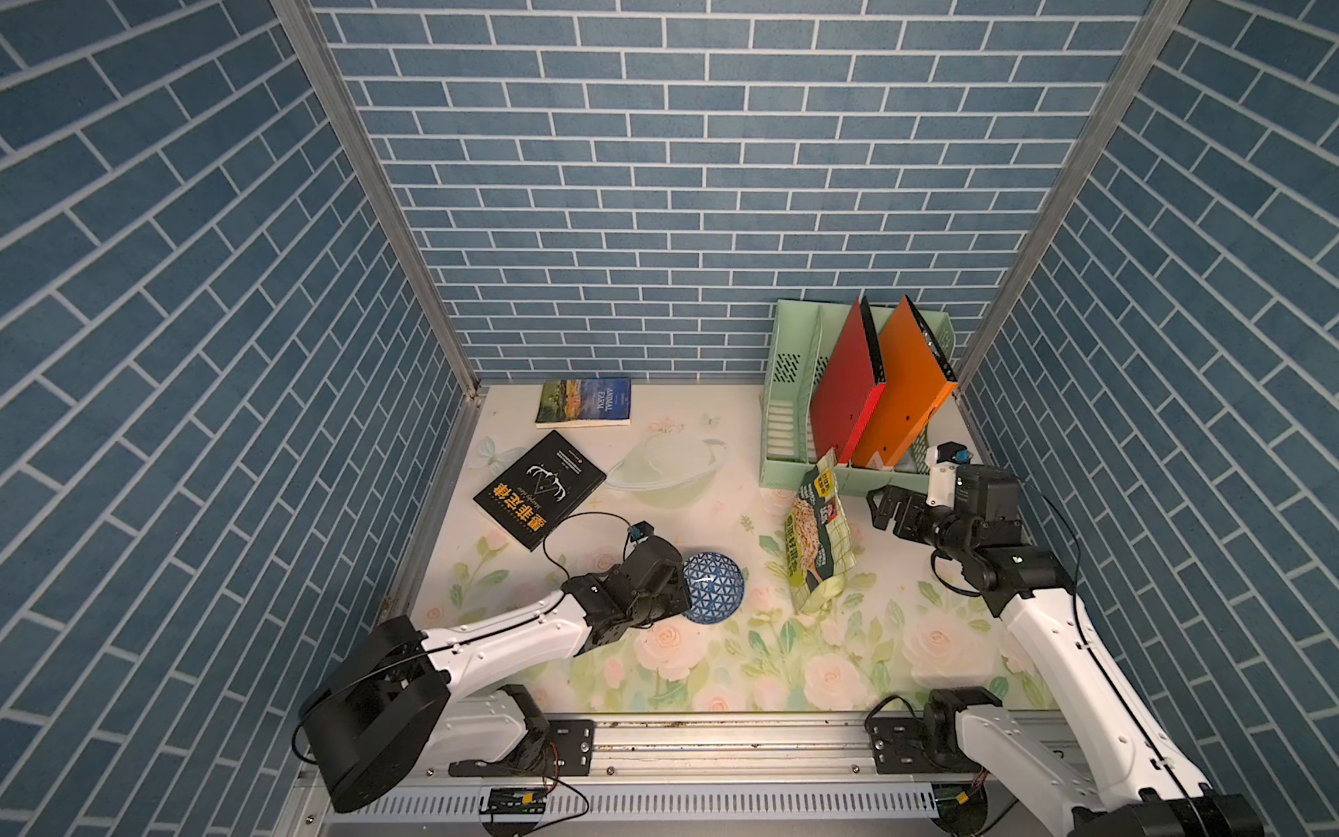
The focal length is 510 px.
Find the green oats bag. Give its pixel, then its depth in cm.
(819, 557), 81.0 cm
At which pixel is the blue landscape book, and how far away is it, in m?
(565, 402), 1.179 m
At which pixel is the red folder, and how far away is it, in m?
(851, 401), 0.839 m
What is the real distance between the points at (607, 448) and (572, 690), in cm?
47.9
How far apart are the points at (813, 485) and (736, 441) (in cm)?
28.5
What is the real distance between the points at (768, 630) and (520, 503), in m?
0.512
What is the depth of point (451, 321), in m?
1.127
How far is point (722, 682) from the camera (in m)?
0.814
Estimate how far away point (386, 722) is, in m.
0.415
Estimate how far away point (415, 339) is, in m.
1.041
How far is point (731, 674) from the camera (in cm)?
82.2
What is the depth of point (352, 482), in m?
0.846
